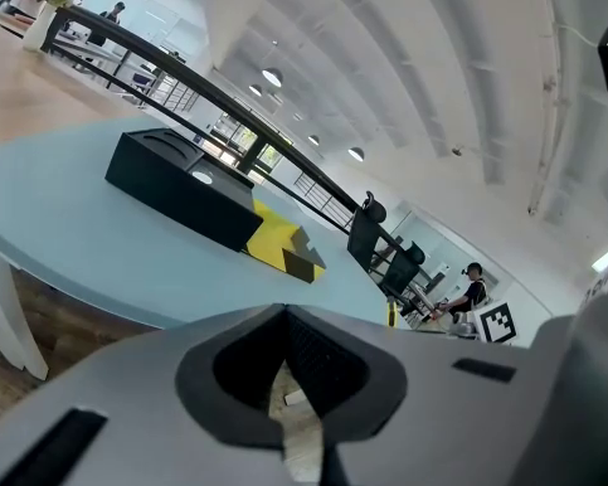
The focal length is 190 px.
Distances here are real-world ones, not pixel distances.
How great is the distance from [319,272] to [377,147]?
6.388 m

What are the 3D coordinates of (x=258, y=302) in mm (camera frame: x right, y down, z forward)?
(-65, 89, 270)

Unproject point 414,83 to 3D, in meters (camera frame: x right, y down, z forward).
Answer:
(2.293, -3.031, 2.745)

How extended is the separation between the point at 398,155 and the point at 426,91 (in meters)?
2.485

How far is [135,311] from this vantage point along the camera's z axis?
138 millimetres

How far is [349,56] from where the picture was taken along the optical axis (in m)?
2.847

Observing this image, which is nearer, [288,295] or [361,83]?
[288,295]

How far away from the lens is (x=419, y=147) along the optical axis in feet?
14.462

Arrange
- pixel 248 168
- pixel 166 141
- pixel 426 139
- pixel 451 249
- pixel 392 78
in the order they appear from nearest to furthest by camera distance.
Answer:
pixel 166 141 < pixel 248 168 < pixel 392 78 < pixel 426 139 < pixel 451 249

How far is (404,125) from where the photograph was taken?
4.013 metres

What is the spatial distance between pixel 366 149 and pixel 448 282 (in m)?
4.800

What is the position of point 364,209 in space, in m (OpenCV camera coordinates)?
(0.405, -0.216, 1.238)

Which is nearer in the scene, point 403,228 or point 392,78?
point 392,78

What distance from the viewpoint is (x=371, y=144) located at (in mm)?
5583

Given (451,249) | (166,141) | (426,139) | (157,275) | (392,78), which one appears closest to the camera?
(157,275)

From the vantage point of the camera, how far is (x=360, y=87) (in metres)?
3.615

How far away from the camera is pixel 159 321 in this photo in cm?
15.4

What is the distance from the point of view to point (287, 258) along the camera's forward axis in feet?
1.250

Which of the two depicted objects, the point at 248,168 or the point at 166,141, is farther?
the point at 248,168

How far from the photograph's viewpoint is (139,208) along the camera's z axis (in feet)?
0.696

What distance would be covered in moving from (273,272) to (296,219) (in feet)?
1.777

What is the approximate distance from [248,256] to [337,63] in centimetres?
499.7

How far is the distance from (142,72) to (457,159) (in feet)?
24.279
